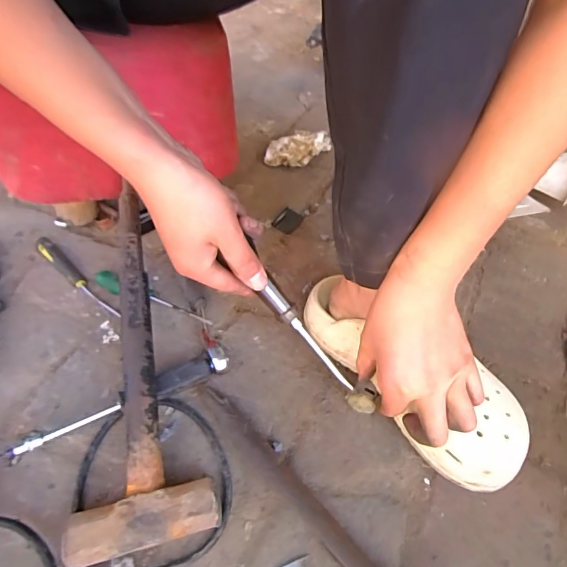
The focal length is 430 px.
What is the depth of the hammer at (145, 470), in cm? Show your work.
Edge pixels: (131, 187), (67, 566)
Actual size parallel to the image plane ≈ 33.6 cm
Size in the image = sqrt((131 - 67)^2 + (566 - 187)^2) = 384 px
Distance = focal length * actual size / size in the image = 430 * 33.6 / 384 = 37.6 cm
